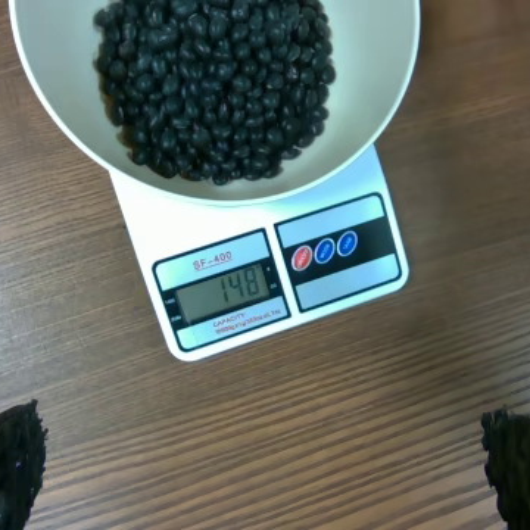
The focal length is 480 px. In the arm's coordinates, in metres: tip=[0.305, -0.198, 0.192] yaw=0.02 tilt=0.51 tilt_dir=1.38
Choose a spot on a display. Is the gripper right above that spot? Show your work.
Display: pixel (218, 295)
Going straight down, the gripper lands at: (238, 335)
Offset right in the image ~ -0.012 m
Offset up in the image ~ 0.023 m
Image right, in the arm's axes = (cos(yaw), sin(yaw)) = (cos(0.02), sin(0.02)) = (1.000, 0.020)
Image up, in the arm's axes = (-sin(yaw), cos(yaw)) = (-0.020, 1.000)
Move = offset right * image right + offset up * image up = -0.012 * (1.000, 0.020) + 0.023 * (-0.020, 1.000) = (-0.012, 0.023) m
New position = tip + move = (0.305, -0.198) + (-0.012, 0.023) = (0.293, -0.175) m
Length of the move = sqrt((-0.012)**2 + 0.023**2) = 0.026 m
Lined up (within 0.02 m)? 0.026 >= 0.02, so no
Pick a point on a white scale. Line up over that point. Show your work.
White scale: pixel (253, 270)
Going straight down, the gripper lands at: (238, 335)
Offset right in the image ~ 0.009 m
Offset up in the image ~ 0.038 m
Image right, in the arm's axes = (cos(yaw), sin(yaw)) = (cos(0.02), sin(0.02)) = (1.000, 0.020)
Image up, in the arm's axes = (-sin(yaw), cos(yaw)) = (-0.020, 1.000)
Move = offset right * image right + offset up * image up = 0.009 * (1.000, 0.020) + 0.038 * (-0.020, 1.000) = (0.008, 0.038) m
New position = tip + move = (0.305, -0.198) + (0.008, 0.038) = (0.313, -0.160) m
Length of the move = sqrt(0.008**2 + 0.038**2) = 0.039 m
Lined up to begin with (within 0.02 m)? 0.039 >= 0.02, so no
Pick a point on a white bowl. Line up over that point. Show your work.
White bowl: pixel (374, 24)
Going straight down, the gripper lands at: (238, 335)
Offset right in the image ~ 0.063 m
Offset up in the image ~ 0.158 m
Image right, in the arm's axes = (cos(yaw), sin(yaw)) = (cos(0.02), sin(0.02)) = (1.000, 0.020)
Image up, in the arm's axes = (-sin(yaw), cos(yaw)) = (-0.020, 1.000)
Move = offset right * image right + offset up * image up = 0.063 * (1.000, 0.020) + 0.158 * (-0.020, 1.000) = (0.060, 0.159) m
New position = tip + move = (0.305, -0.198) + (0.060, 0.159) = (0.365, -0.039) m
Length of the move = sqrt(0.060**2 + 0.159**2) = 0.170 m
Lined up to begin with (within 0.02 m)? 0.170 >= 0.02, so no
